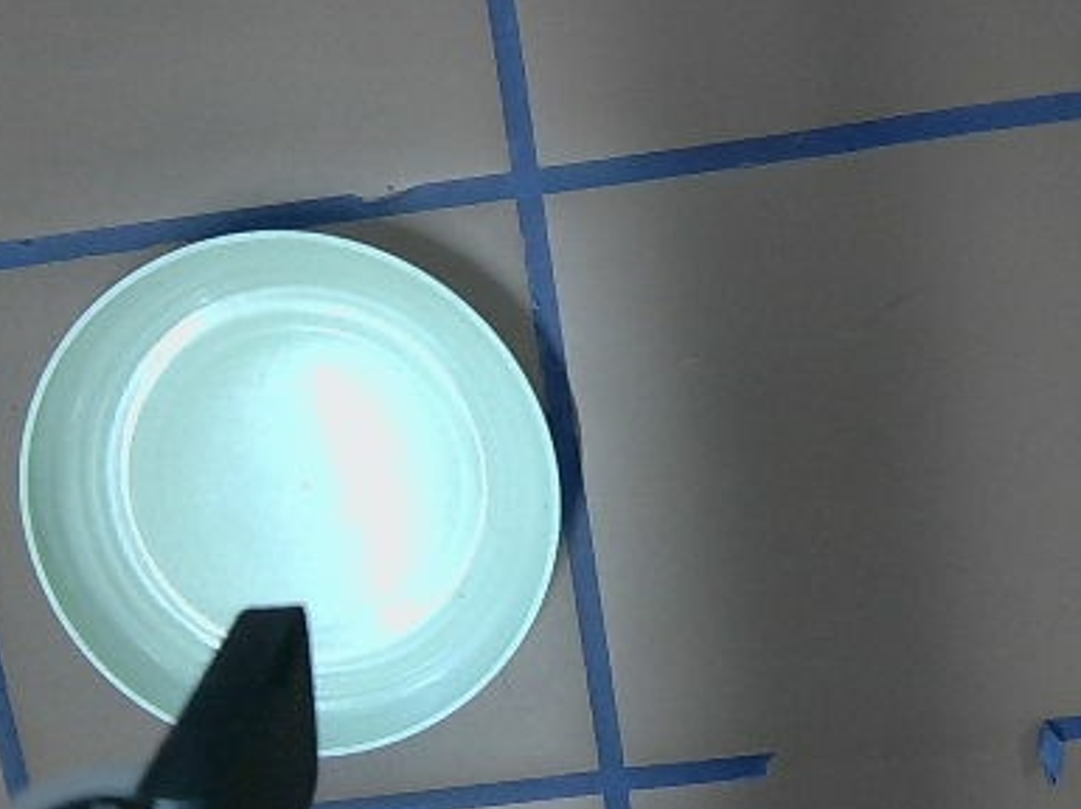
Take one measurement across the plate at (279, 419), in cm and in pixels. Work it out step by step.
Actual size ~ 19.3 cm
Edge pixels: (26, 429), (553, 544)
Apparent size = sqrt((553 - 26)**2 + (544 - 429)**2) = 539 px
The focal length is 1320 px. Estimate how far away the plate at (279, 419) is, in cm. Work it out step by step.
Depth = focal length * actual size / apparent size = 1320 * 19.3 / 539 = 47.3 cm
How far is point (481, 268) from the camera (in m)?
0.476
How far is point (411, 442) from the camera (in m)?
0.482
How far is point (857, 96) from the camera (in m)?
0.460
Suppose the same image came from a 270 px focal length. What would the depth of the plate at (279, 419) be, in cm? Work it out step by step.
Depth = focal length * actual size / apparent size = 270 * 19.3 / 539 = 9.7 cm
